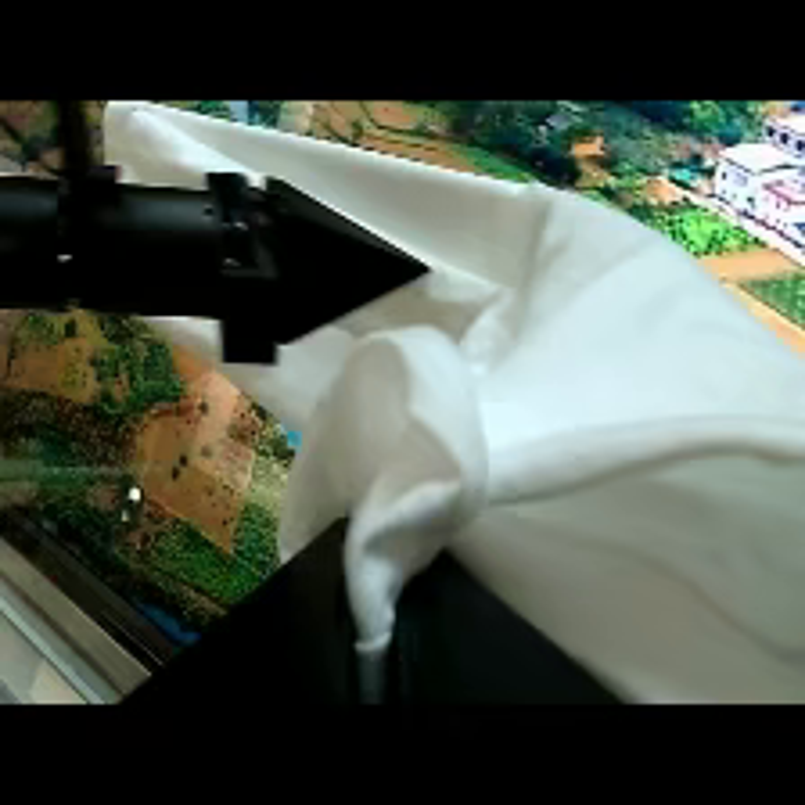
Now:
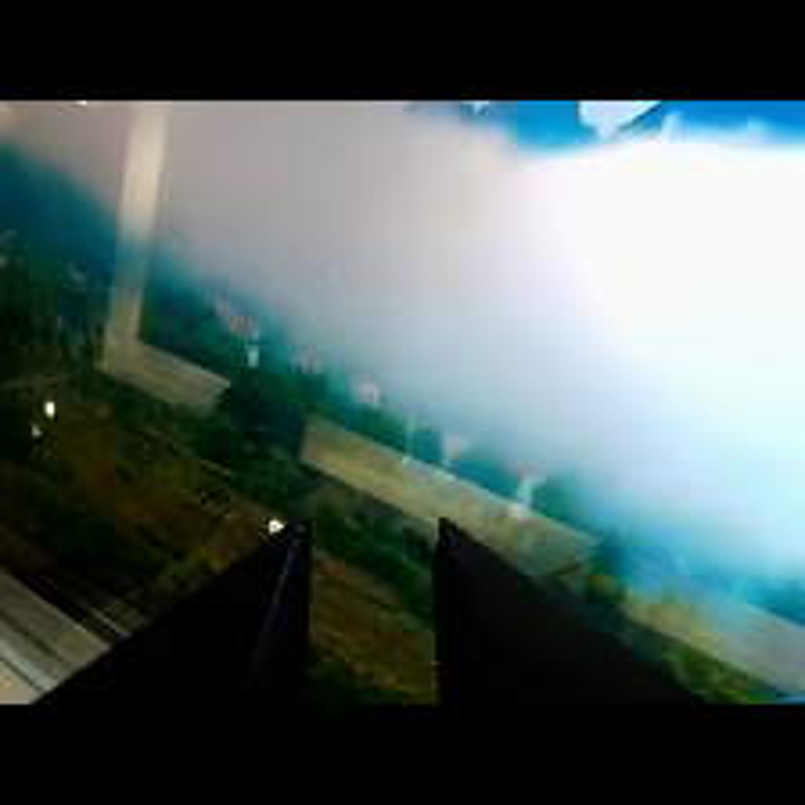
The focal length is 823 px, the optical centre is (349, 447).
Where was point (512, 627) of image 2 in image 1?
on the gripper
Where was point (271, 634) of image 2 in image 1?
on the gripper
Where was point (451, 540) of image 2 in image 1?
on the gripper
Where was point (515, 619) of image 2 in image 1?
on the gripper
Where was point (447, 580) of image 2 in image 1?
on the gripper
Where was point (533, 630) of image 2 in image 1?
on the gripper
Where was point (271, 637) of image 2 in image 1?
on the gripper
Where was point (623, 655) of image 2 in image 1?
on the gripper
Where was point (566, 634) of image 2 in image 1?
on the gripper
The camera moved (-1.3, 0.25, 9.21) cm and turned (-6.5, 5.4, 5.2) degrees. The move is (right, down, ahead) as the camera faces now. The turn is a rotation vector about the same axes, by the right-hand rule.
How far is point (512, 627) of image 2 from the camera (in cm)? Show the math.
Match in image 1: it moves with the camera, so can't triangulate
Estimated depth ≈ 11.7 cm
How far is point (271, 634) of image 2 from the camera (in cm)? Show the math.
Match in image 1: it moves with the camera, so can't triangulate
Estimated depth ≈ 12.7 cm
